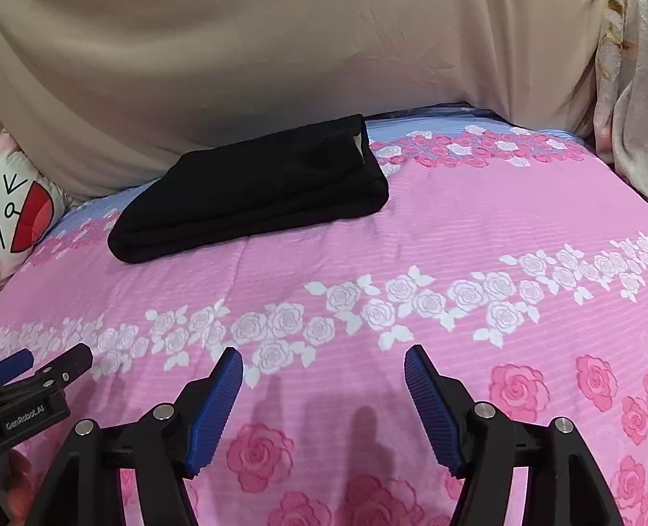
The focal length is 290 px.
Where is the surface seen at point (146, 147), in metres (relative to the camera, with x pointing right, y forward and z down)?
(-0.340, 0.464, -0.228)

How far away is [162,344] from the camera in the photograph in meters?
0.184

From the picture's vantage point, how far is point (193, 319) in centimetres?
19.7

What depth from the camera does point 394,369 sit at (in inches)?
5.72

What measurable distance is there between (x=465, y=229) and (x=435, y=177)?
101 mm

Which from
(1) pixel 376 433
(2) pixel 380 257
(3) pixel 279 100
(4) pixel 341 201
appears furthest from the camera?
(3) pixel 279 100

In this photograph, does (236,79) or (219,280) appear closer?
(219,280)

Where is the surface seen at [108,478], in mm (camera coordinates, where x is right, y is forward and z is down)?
(-60, 48, 58)

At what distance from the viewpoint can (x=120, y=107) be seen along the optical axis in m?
0.366

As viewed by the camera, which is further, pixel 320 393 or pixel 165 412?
pixel 320 393

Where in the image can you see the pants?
(251, 196)

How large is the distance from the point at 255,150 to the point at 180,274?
17.4 centimetres

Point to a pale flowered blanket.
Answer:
(647, 101)

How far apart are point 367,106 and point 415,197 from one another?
0.822 ft

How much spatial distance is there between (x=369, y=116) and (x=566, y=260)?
0.405 m

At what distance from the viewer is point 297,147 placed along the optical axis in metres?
0.300

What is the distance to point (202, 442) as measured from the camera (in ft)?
0.213

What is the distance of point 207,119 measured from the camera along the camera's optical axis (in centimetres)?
42.1

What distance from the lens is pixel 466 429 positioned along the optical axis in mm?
65
